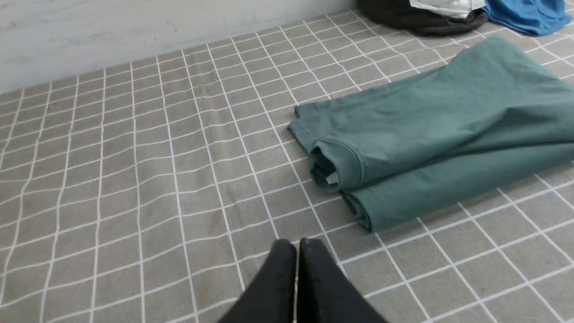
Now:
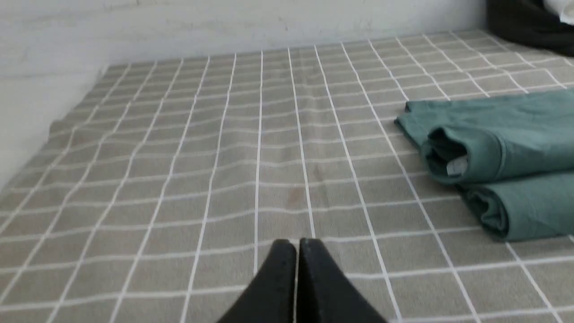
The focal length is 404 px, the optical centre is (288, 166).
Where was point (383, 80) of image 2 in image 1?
[274, 81]
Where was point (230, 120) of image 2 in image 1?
[141, 148]
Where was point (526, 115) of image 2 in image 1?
[383, 117]
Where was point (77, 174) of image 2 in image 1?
[8, 236]
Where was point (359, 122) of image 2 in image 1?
[258, 132]
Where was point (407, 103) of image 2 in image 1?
[295, 107]
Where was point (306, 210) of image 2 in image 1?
[226, 233]
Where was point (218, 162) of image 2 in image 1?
[140, 198]
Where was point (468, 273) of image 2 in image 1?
[350, 264]
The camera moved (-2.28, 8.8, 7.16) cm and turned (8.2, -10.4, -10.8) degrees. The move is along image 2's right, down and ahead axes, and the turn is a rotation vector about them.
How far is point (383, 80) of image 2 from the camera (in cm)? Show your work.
Match in image 1: (274, 81)
Lens distortion: small
Corrected for the turn = (274, 81) rotated by (-8.2, 10.4, 10.8) degrees = (358, 145)
Disparity in y = 145 − 80 = 65 px
Pixels from centre = 145 − 166 = -21 px
Depth = (focal length × move down − pixels from centre × move ahead) / disparity = (404 × 8.8 − (-21) × 7.16) / 65 = (3555.2 − (-150.36)) / 65 = 3705.56 / 65 = 57.0 cm
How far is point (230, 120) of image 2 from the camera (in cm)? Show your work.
Match in image 1: (141, 148)
Lens distortion: small
Corrected for the turn = (141, 148) rotated by (-8.2, 10.4, 10.8) degrees = (220, 186)
Disparity in y = 186 − 120 = 66 px
Pixels from centre = 186 − 166 = 20 px
Depth = (focal length × move down − pixels from centre × move ahead) / disparity = (404 × 8.8 − 20 × 7.16) / 66 = (3555.2 − 143.2) / 66 = 3412 / 66 = 51.7 cm
